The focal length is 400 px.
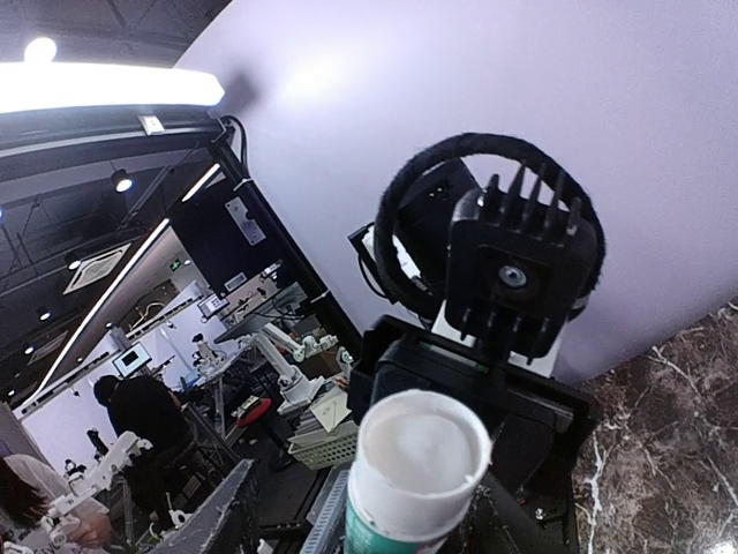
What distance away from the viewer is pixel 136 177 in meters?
3.723

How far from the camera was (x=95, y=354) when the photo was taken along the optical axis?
2.779 meters

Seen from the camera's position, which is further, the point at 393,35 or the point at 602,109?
the point at 393,35

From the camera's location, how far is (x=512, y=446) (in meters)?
0.127

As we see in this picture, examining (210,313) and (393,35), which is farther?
(210,313)

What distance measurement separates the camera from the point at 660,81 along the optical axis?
43.8cm

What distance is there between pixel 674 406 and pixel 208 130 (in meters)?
0.848

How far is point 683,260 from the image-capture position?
0.507 m

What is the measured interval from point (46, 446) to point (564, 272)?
322.2 centimetres

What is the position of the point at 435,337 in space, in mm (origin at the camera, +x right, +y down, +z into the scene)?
(31, 24, 158)

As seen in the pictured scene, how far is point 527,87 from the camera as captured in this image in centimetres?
51.3

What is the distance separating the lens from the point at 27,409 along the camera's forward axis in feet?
6.799

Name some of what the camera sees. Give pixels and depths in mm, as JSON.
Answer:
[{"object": "white cap", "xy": [415, 456], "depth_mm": 58}]

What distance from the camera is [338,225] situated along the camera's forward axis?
2.228 feet

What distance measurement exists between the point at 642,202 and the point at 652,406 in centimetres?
31.3

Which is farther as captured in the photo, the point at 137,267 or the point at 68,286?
the point at 137,267

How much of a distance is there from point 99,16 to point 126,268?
11.237 ft

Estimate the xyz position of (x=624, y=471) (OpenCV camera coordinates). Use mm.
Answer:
(338, 245, 382)
